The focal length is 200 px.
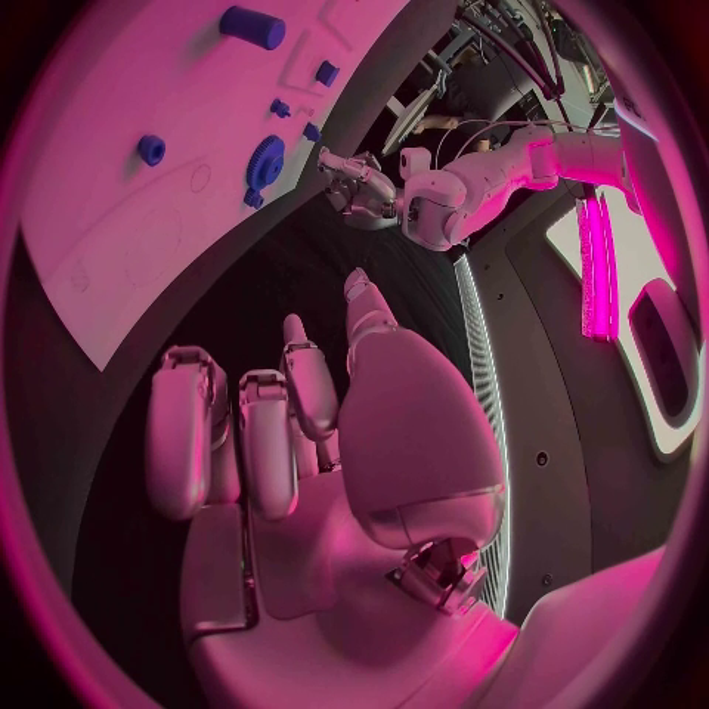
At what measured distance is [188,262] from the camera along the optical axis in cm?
17.3

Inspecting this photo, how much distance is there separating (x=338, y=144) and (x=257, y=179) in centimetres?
34.3

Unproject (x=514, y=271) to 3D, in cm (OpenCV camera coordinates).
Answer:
(190.2, -76.8, 174.1)

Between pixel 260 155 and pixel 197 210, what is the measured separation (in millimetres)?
85

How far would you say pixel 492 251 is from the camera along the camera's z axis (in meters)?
2.21

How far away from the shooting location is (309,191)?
18.19 inches

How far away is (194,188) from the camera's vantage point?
120 millimetres

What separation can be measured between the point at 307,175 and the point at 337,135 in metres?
0.10

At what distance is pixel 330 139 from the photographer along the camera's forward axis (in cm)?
33.3

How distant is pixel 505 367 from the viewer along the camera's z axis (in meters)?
1.40

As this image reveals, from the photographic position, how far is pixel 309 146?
0.27m

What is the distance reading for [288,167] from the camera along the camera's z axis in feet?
0.86

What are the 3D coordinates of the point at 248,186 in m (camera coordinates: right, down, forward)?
(-0.128, -0.172, 0.201)

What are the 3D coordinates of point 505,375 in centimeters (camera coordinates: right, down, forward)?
(132.0, 14.4, 136.6)

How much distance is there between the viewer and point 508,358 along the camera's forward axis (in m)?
1.41

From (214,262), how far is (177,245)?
121 millimetres

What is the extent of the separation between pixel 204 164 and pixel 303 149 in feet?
0.69
